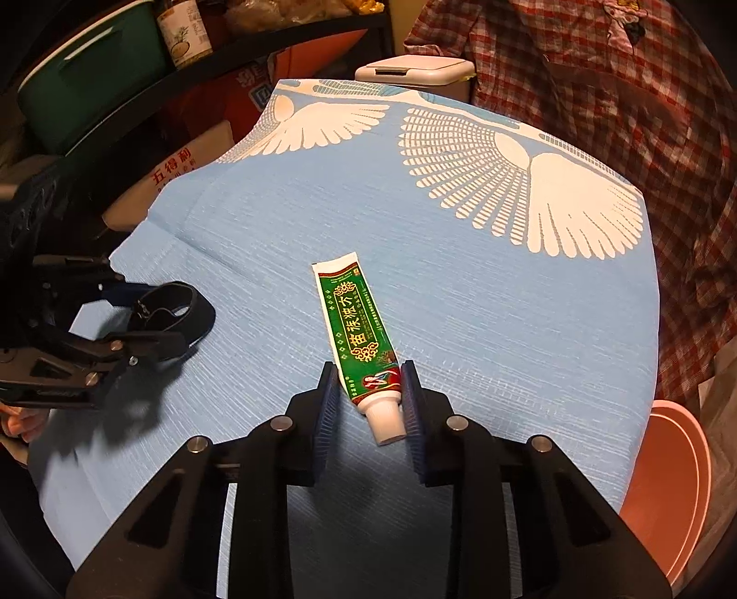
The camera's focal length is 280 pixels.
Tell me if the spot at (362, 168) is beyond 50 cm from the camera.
Nope.

